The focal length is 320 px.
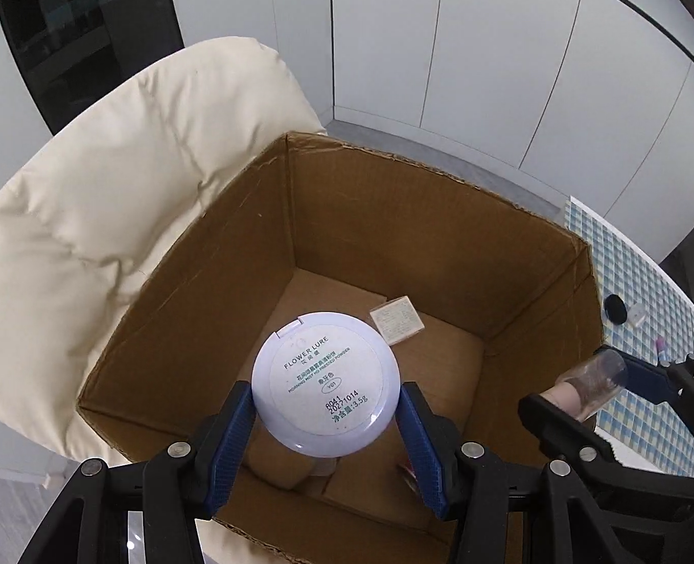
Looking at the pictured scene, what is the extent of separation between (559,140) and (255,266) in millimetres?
1262

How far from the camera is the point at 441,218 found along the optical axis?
0.274m

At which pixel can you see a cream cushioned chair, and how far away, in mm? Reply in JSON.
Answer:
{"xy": [95, 209], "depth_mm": 215}

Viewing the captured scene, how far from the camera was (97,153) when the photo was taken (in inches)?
8.08

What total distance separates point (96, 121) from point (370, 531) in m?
0.450

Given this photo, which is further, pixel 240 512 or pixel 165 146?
pixel 165 146

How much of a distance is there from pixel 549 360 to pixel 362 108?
1377 millimetres

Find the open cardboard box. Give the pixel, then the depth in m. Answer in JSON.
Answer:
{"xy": [428, 209], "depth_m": 0.273}

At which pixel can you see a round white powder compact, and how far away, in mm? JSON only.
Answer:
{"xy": [326, 373], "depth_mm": 110}

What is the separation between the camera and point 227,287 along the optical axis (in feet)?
0.881

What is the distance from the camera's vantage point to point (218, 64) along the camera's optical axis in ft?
0.893

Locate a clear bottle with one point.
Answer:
(597, 383)

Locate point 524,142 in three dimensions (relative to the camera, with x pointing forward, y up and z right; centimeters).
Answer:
(105.0, 57.9, 72.6)

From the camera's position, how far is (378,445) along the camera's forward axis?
12.38 inches

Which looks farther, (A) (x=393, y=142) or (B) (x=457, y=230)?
(A) (x=393, y=142)

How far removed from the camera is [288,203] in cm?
32.5

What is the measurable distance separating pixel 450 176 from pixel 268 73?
0.812 feet

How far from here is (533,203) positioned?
3.815 feet

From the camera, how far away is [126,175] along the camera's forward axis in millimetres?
234

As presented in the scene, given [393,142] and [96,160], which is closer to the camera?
[96,160]

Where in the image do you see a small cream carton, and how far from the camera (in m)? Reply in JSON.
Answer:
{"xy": [397, 319], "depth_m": 0.339}

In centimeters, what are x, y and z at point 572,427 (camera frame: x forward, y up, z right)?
(8.9, -5.3, 8.9)
